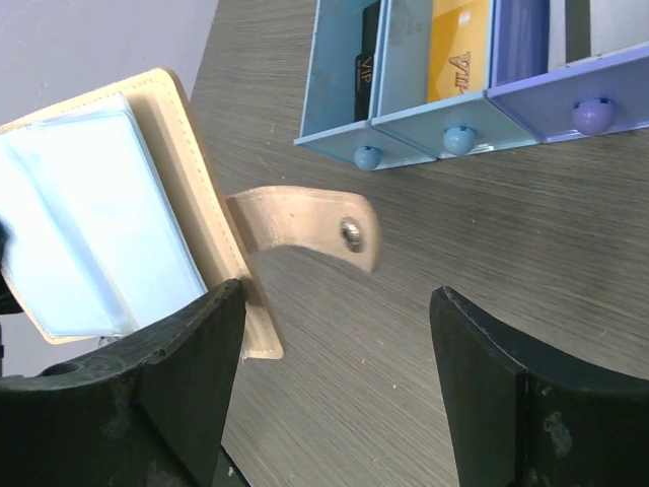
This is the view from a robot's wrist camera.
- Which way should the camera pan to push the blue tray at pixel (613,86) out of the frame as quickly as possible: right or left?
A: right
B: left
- B
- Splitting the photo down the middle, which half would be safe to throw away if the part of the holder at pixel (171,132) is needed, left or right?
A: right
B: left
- A
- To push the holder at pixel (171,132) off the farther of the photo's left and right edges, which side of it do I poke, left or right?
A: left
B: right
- A
